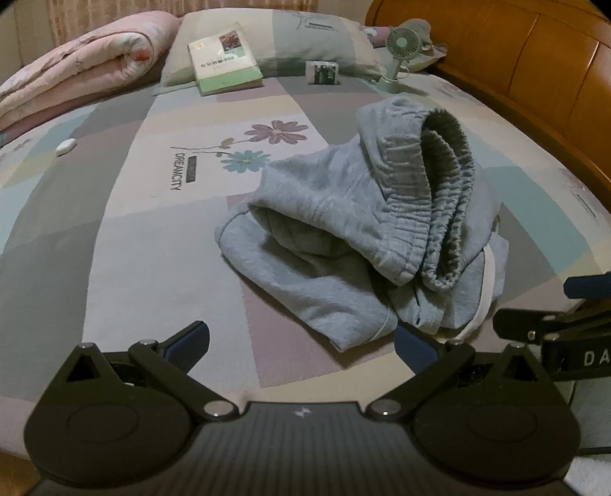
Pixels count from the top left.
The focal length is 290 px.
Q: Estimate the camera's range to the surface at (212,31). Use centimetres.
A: 60.6 cm
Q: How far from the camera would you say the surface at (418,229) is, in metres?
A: 0.218 m
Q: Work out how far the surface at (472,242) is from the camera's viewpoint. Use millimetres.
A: 242 mm
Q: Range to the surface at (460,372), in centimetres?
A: 7.2 cm
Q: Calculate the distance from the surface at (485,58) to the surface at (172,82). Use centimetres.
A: 106.5 cm
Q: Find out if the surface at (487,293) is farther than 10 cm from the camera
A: Yes
